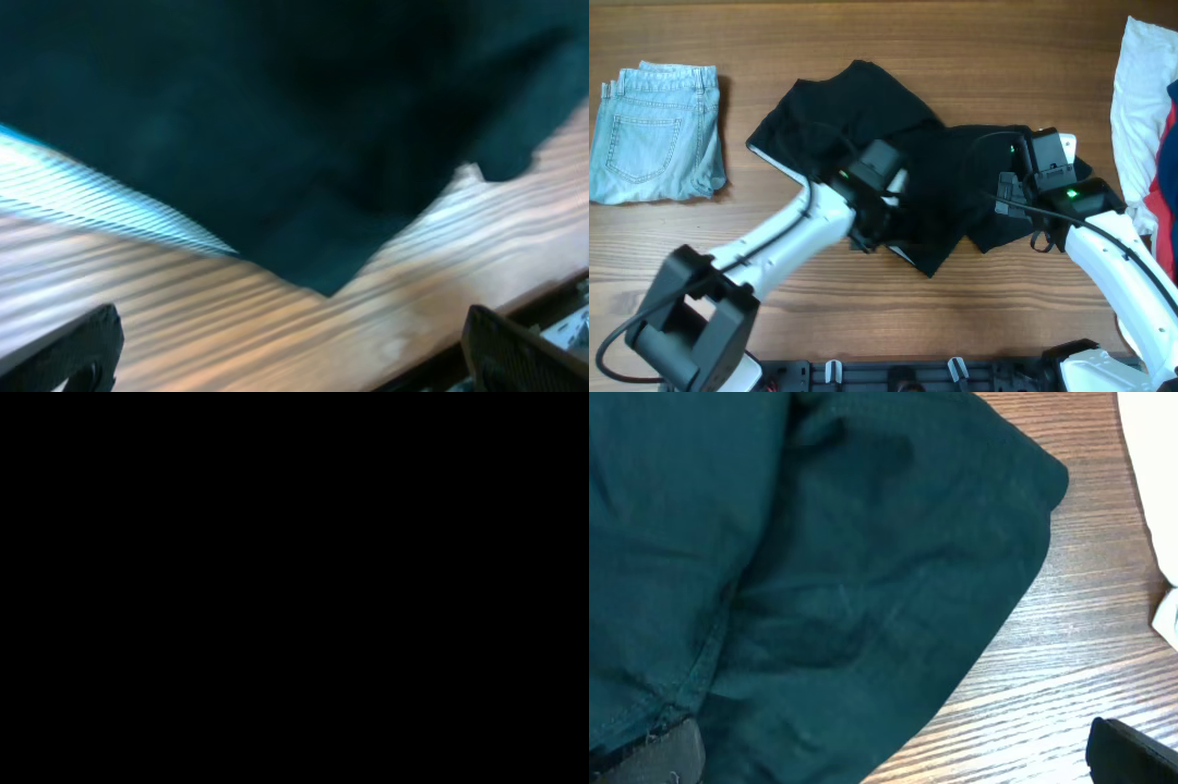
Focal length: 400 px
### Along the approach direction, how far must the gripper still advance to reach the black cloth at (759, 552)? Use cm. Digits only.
11

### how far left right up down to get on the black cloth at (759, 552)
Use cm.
left by 7, up by 1

